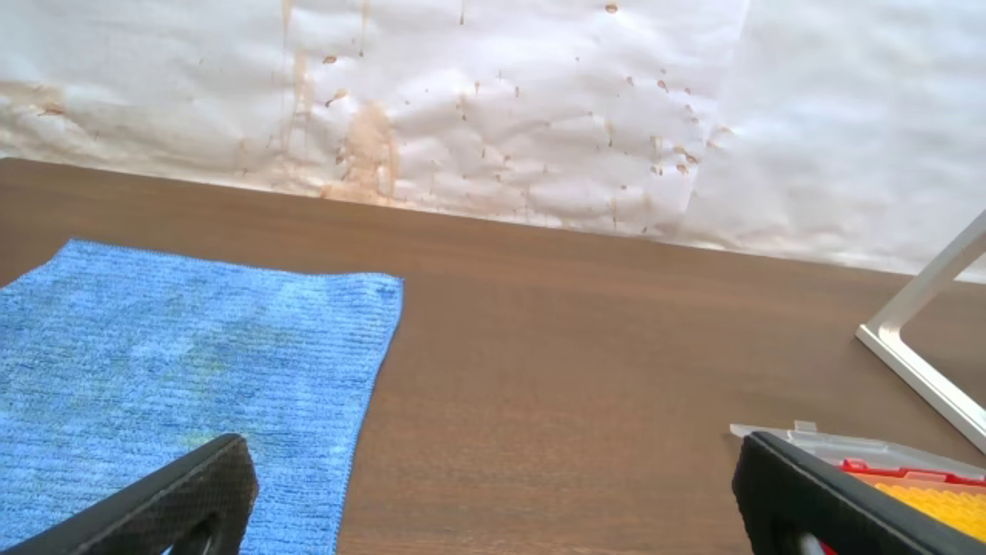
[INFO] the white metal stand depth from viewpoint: 471 millimeters
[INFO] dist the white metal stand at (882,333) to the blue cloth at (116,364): 638 millimeters
